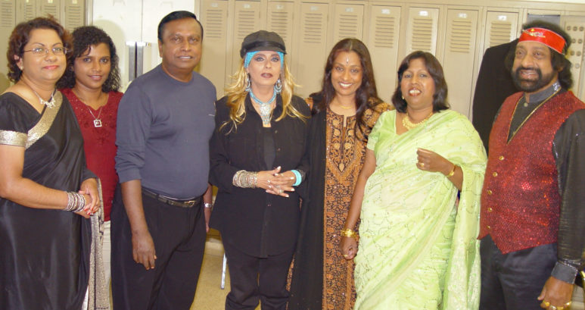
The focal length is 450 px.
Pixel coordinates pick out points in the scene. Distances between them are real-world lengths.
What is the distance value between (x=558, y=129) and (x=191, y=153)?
1.54 meters

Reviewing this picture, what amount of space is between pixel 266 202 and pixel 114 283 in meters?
0.81

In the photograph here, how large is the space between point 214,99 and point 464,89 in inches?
103

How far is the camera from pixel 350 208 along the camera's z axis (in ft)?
7.54

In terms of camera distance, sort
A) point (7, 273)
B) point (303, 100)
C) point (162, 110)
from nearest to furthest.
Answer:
point (7, 273) < point (162, 110) < point (303, 100)

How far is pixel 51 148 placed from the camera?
5.69 feet

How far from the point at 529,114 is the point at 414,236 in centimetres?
70

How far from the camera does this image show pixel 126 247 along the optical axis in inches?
83.2

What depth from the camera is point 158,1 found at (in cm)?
446

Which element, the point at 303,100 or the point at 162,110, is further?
the point at 303,100

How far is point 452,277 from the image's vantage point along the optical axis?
1978mm

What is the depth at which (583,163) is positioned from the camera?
164 cm

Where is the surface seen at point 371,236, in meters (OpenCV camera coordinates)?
(0.37, 0.38, 2.12)

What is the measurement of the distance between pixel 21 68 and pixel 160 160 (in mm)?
655

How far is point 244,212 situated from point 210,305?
1.32m

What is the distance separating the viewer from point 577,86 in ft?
12.8

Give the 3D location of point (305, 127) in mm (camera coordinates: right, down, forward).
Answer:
(67, -142, 2352)

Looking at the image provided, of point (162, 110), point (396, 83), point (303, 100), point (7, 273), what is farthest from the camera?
point (396, 83)

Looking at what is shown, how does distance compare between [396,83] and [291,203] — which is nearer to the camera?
[291,203]

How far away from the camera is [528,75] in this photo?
1832 millimetres

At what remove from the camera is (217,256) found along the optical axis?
165 inches

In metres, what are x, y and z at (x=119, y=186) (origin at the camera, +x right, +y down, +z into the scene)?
(-0.82, 0.15, 2.14)

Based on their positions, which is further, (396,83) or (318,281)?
(396,83)
